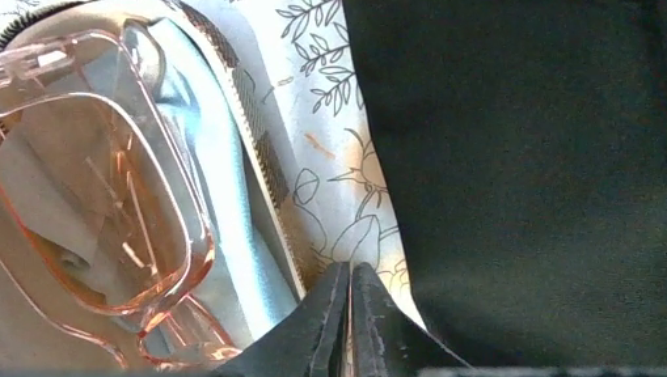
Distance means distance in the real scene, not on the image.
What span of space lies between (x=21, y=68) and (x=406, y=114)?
0.248 feet

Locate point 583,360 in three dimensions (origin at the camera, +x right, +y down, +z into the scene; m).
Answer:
(0.061, 0.042, 0.135)

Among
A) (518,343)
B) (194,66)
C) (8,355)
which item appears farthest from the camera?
(518,343)

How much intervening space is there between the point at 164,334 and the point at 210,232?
1.07 inches

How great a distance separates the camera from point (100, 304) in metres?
0.119

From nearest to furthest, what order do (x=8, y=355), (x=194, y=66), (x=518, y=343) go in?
1. (x=8, y=355)
2. (x=194, y=66)
3. (x=518, y=343)

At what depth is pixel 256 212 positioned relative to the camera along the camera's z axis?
12.6cm

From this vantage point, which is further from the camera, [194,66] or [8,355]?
[194,66]

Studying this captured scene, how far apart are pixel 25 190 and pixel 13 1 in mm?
61

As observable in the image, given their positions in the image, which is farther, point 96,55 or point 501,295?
point 501,295

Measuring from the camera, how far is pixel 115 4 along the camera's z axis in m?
0.114

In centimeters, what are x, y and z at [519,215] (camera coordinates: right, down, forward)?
(4.1, 0.6, 12.2)

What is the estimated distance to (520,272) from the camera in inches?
5.08

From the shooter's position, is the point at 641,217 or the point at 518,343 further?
the point at 518,343

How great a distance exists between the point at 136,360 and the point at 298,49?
0.078 metres

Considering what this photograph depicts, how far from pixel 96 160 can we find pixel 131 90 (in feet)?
0.051

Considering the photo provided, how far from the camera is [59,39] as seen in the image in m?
0.112

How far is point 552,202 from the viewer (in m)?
0.118

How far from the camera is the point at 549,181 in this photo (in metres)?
0.116

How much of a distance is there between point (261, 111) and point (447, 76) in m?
0.048

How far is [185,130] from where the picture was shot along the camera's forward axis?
116 mm

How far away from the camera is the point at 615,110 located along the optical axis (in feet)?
0.344

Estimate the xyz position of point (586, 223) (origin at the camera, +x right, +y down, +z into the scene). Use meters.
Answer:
(0.053, 0.007, 0.117)
